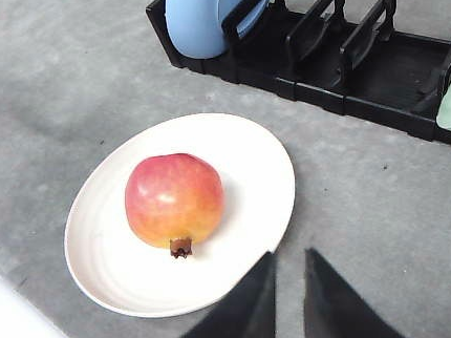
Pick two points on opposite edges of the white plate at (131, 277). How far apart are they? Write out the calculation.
Actual size: about 20.4 cm
Edges: (88, 295), (270, 132)
Size in the image = sqrt((270 - 88)^2 + (295 - 132)^2) = 244 px
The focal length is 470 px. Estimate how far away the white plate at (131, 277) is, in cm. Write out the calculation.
Distance = focal length * actual size / size in the image = 470 * 20.4 / 244 = 39.3 cm
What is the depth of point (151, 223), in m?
0.35
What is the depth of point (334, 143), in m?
0.45
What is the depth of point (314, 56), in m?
0.51
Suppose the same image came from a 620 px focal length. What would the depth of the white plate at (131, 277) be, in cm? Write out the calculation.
Distance = focal length * actual size / size in the image = 620 * 20.4 / 244 = 51.8 cm
